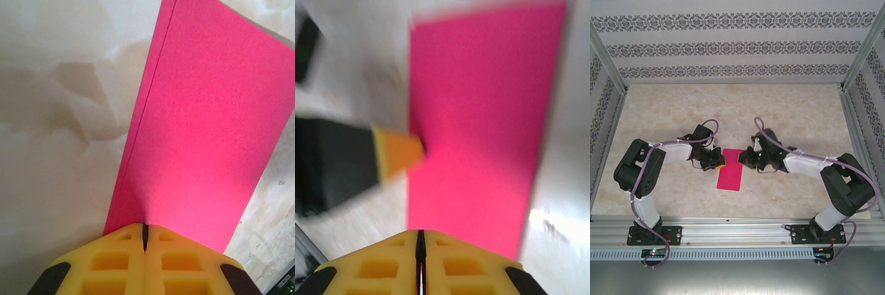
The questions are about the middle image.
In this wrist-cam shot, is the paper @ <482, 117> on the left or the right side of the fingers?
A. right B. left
A
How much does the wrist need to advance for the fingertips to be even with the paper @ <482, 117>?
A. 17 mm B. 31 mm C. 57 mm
C
